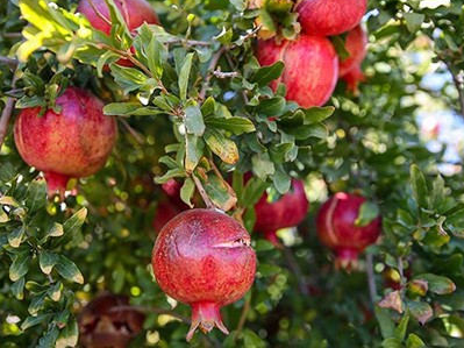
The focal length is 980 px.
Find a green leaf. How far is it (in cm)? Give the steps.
Pixel: (129, 109)
Edge pixels: (102, 108), (163, 112)
Apparent size = √((163 − 102)² + (112 − 108)²) = 61 px
Actual size ≈ 5.0 cm
Distance from the camera = focal length × actual size ÷ apparent size = 980 × 5.0 ÷ 61 = 80.3 cm
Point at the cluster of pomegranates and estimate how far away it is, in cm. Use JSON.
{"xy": [319, 22], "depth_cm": 88.8}
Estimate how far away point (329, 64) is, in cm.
91.5
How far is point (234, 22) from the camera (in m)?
0.908
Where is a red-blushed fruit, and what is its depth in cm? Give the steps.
Pixel: (204, 264)
Edge pixels: (198, 208), (211, 329)
Apparent size = √((211 − 198)² + (329 − 208)²) = 122 px
Actual size ≈ 9.9 cm
Distance from the camera = focal length × actual size ÷ apparent size = 980 × 9.9 ÷ 122 = 79.5 cm
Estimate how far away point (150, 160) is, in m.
1.102
